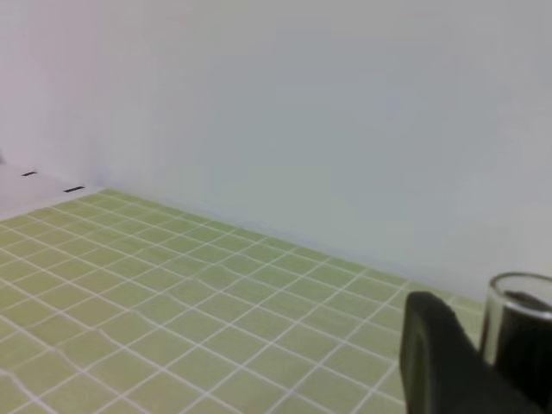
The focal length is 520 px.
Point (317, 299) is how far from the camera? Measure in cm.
The depth is 51.2 cm.
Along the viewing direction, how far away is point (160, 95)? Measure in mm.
Roughly 717 mm.
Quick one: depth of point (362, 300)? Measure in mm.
It's 512 mm away.
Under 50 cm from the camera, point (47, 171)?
No
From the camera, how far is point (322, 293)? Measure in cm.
The depth is 52.3 cm.
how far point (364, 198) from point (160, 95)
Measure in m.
Best guess: 0.326 m.
